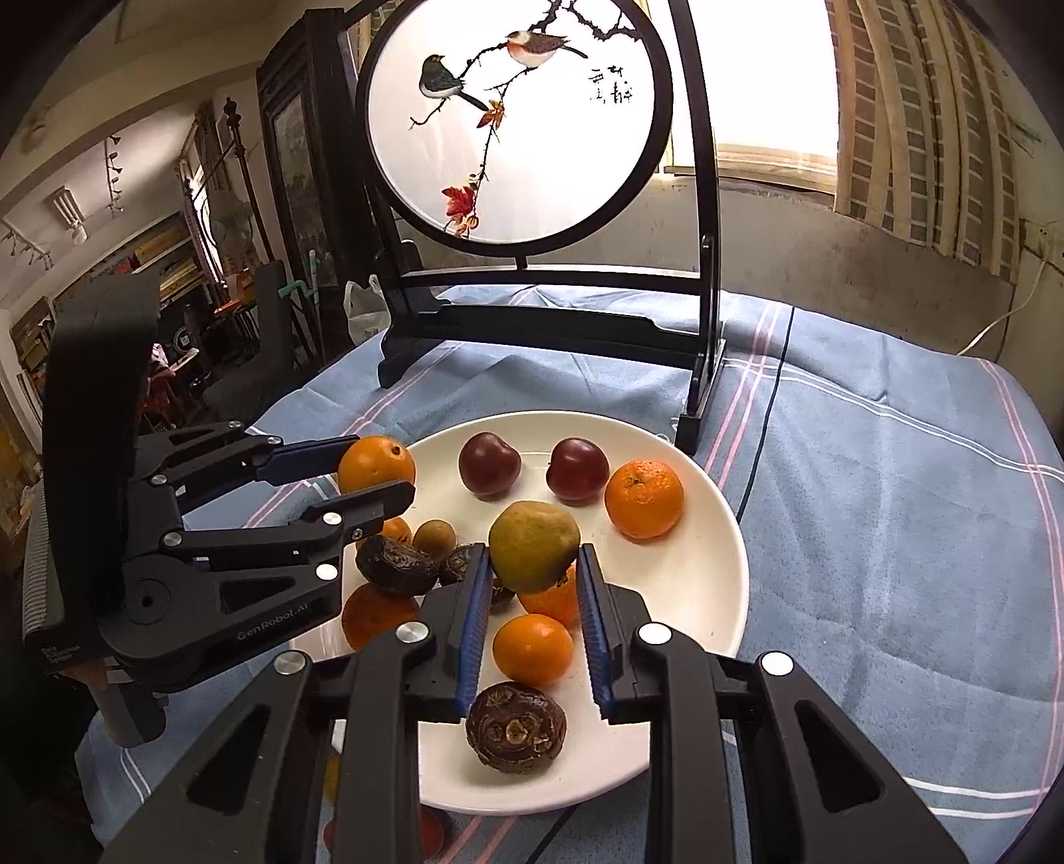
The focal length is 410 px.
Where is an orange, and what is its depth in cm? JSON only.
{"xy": [644, 490], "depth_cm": 21.5}
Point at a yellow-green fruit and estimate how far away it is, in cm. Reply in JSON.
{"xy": [533, 538], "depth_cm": 11.1}
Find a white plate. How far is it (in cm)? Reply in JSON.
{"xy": [692, 580], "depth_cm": 20.0}
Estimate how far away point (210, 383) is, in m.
2.672
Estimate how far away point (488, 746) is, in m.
0.137
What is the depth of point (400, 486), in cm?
17.1
